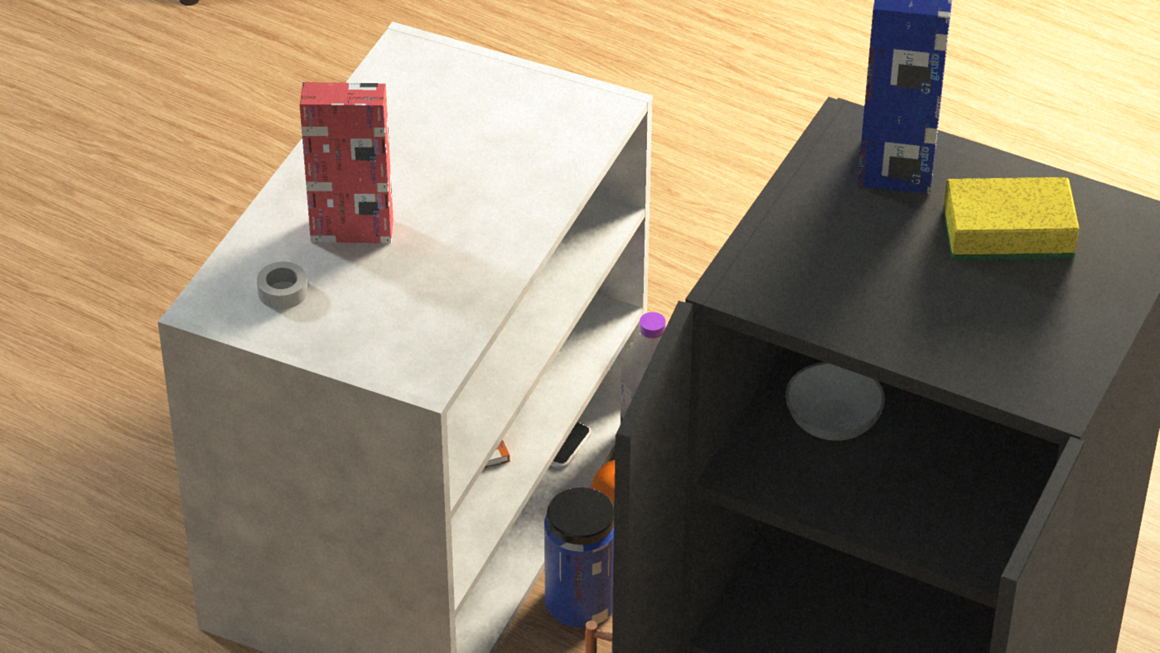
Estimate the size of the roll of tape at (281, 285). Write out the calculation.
Real size ≈ 5.0 cm
Opposite edges: (257, 285), (306, 285)
Size in pixels = 306 − 257 = 49 px
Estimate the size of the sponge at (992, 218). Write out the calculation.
Real size ≈ 11.9 cm
Opposite edges: (945, 219), (1076, 217)
Size in pixels = √((1076 − 945)² + (219 − 217)²) = 131 px
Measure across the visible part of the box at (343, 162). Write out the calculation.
Real size ≈ 8.7 cm
Opposite edges: (304, 165), (389, 160)
Size in pixels = √((389 − 304)² + (165 − 160)²) = 85 px
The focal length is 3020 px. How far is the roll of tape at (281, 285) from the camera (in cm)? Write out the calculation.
Distance = focal length × real size / size in pixels = 3020 × 5.0 / 49 = 308.2 cm
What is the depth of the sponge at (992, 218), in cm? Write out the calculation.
Distance = focal length × real size / size in pixels = 3020 × 11.9 / 131 = 274.3 cm
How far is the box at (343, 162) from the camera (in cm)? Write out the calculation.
Distance = focal length × real size / size in pixels = 3020 × 8.7 / 85 = 309.1 cm
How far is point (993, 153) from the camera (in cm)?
285.3
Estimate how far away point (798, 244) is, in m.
2.76
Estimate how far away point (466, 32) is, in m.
4.14
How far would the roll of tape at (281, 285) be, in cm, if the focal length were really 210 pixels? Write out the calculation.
Distance = focal length × real size / size in pixels = 210 × 5.0 / 49 = 21.4 cm
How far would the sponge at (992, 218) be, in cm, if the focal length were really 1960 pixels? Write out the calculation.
Distance = focal length × real size / size in pixels = 1960 × 11.9 / 131 = 178.0 cm
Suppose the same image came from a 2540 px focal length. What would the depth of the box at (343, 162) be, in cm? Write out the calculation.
Distance = focal length × real size / size in pixels = 2540 × 8.7 / 85 = 260.0 cm
